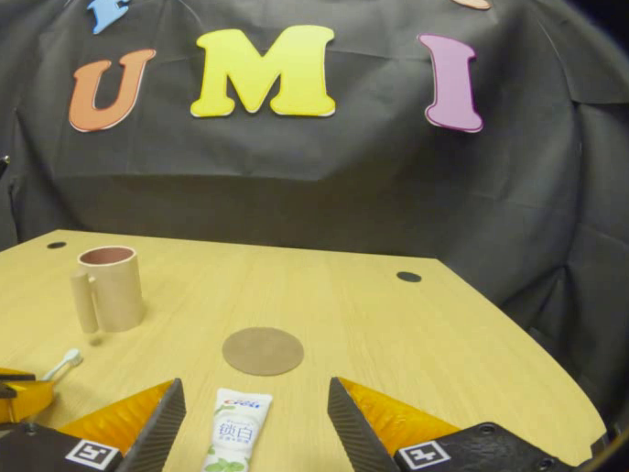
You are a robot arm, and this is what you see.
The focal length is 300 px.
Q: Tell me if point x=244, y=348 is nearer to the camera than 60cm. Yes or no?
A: Yes
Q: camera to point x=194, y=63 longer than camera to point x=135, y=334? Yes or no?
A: Yes
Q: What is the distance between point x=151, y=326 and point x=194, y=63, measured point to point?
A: Roughly 70.5cm
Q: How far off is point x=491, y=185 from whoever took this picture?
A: Roughly 59.1cm
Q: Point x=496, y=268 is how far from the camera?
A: Roughly 62.8cm
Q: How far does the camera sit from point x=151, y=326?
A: Roughly 29.5cm
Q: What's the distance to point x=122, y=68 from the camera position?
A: Roughly 57.3cm
